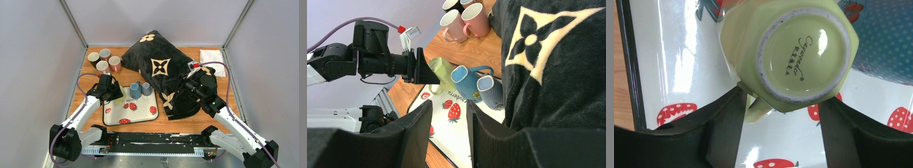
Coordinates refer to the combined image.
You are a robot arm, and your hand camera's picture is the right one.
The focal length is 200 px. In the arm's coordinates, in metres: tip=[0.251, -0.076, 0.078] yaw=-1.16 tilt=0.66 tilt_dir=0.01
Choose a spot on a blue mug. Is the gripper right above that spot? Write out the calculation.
Blue mug: pixel (900, 40)
Going straight down, the gripper lands at: (763, 65)
Offset right in the image ≈ 0.080 m
Offset up in the image ≈ 0.038 m
Image right, in the arm's axes = (cos(yaw), sin(yaw)) = (cos(-1.16), sin(-1.16)) = (0.399, -0.917)
Image up, in the arm's axes = (-sin(yaw), cos(yaw)) = (0.917, 0.399)
Move = offset right · image right + offset up · image up = 0.080 · (0.399, -0.917) + 0.038 · (0.917, 0.399) = (0.067, -0.058) m
Goal = tip + move = (0.251, -0.076) + (0.067, -0.058) = (0.318, -0.134) m
Distance to move = √(0.067² + (-0.058)²) = 0.089 m
Lined up (within 0.02 m)? 0.089 ≥ 0.02, so no
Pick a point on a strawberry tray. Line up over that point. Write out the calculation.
Strawberry tray: pixel (624, 44)
Going straight down, the gripper lands at: (763, 65)
Offset right in the image ≈ -0.114 m
Offset up in the image ≈ 0.028 m
Image right, in the arm's axes = (cos(yaw), sin(yaw)) = (cos(-1.16), sin(-1.16)) = (0.399, -0.917)
Image up, in the arm's axes = (-sin(yaw), cos(yaw)) = (0.917, 0.399)
Move = offset right · image right + offset up · image up = -0.114 · (0.399, -0.917) + 0.028 · (0.917, 0.399) = (-0.020, 0.116) m
Goal = tip + move = (0.251, -0.076) + (-0.020, 0.116) = (0.231, 0.040) m
Distance to move = √((-0.020)² + 0.116²) = 0.118 m
Already lined up (within 0.02 m)? 0.118 ≥ 0.02, so no
